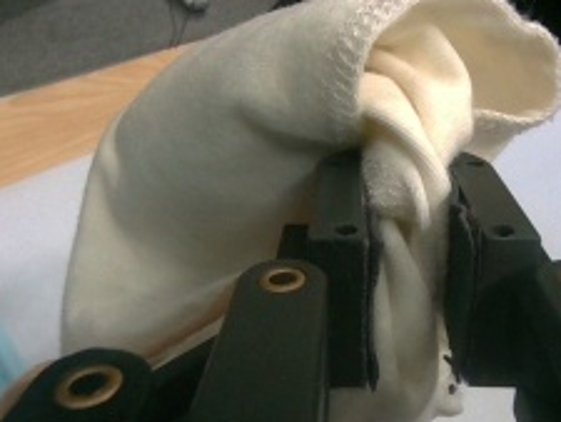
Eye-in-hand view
How far does pixel (173,18) lie from the point of view of this shot? Round it. Answer in a sentence.
Answer:
The distance between the lens and pixel (173,18) is 1.59 m.
How far does pixel (63,93) lie from the point of view of this shot? Round it. Answer in a sentence.
Answer:
The distance between the lens and pixel (63,93) is 0.44 m.
How far does pixel (48,3) lie from the point of view of this shot? Round it. Answer in a sentence.
Answer:
The distance between the lens and pixel (48,3) is 1.53 m.
How far does pixel (183,178) lie from the point of view of this shot? Round it. Answer in a sentence.
Answer:
The distance between the lens and pixel (183,178) is 0.12 m.
How far does pixel (180,33) lie from the point of view of this shot? Round it. Answer in a sentence.
Answer:
The distance between the lens and pixel (180,33) is 1.55 m.
